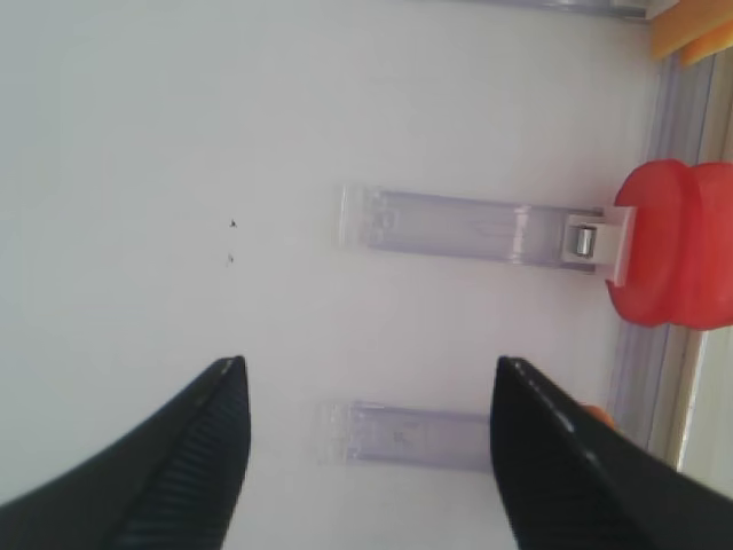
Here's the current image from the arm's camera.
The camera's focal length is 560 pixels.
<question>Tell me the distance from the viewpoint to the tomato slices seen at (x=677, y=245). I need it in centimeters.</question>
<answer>23.9 centimetres</answer>
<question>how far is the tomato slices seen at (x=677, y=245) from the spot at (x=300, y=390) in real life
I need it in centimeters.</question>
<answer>21.2 centimetres</answer>
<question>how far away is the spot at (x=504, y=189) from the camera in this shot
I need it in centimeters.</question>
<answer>31.8 centimetres</answer>
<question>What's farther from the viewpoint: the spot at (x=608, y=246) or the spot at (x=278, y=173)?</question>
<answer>the spot at (x=278, y=173)</answer>
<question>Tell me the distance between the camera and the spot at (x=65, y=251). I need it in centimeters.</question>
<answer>32.4 centimetres</answer>
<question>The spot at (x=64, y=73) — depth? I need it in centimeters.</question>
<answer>31.3 centimetres</answer>
